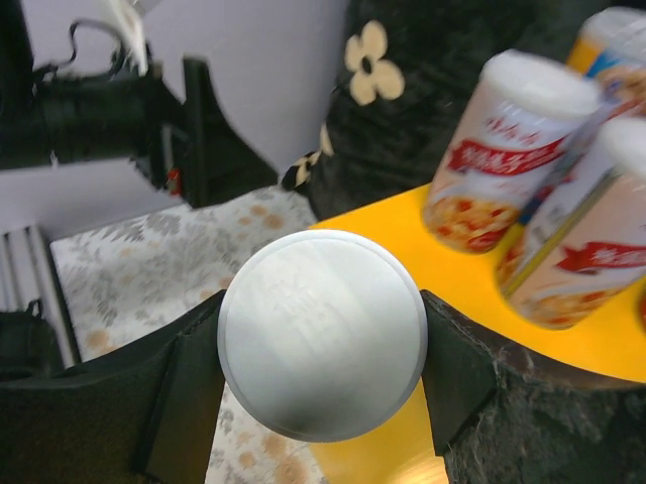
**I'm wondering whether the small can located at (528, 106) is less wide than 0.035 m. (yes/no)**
No.

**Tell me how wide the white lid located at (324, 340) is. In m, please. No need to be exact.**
0.06 m.

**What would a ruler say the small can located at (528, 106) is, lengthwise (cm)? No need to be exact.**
13 cm.

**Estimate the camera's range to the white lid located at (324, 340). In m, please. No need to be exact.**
0.12 m.

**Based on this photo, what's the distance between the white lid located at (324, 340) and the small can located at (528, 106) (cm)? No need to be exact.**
17 cm.

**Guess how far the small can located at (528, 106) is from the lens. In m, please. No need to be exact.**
0.21 m.

